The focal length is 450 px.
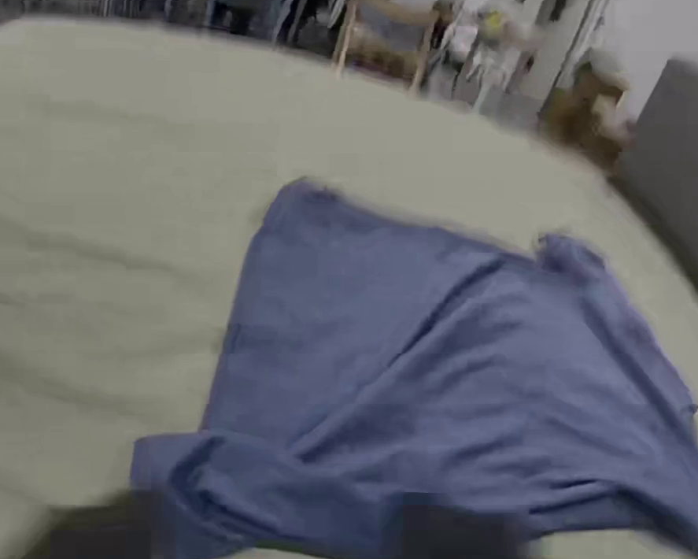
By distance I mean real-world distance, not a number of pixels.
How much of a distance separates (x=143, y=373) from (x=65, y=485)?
0.349 ft

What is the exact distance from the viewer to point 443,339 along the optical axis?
1.439 feet

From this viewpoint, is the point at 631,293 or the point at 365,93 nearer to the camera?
the point at 631,293

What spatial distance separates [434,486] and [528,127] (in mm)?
5096

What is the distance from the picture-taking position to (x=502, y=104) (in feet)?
17.091

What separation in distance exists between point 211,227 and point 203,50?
828mm

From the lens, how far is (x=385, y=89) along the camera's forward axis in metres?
1.232

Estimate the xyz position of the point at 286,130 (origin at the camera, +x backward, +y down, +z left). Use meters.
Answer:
(-0.746, -0.260, 0.104)

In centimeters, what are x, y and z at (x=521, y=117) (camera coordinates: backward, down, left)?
(-503.7, -195.2, -213.0)

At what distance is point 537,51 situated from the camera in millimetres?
2871

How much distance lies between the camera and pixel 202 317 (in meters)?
0.373

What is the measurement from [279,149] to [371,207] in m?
0.180

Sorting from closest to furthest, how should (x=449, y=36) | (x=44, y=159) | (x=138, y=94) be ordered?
1. (x=44, y=159)
2. (x=138, y=94)
3. (x=449, y=36)

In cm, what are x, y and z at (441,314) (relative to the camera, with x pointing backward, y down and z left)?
(-48.2, 3.7, -10.1)

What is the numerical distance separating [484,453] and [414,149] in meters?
0.663

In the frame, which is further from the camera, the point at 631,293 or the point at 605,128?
the point at 605,128

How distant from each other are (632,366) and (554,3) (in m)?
6.752

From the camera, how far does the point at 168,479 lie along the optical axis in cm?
24.0

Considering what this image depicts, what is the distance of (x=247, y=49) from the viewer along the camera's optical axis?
1.163m

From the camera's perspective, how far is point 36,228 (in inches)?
14.81

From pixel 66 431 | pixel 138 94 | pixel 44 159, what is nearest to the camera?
pixel 66 431

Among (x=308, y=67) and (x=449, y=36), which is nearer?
(x=308, y=67)

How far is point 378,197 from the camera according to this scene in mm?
658
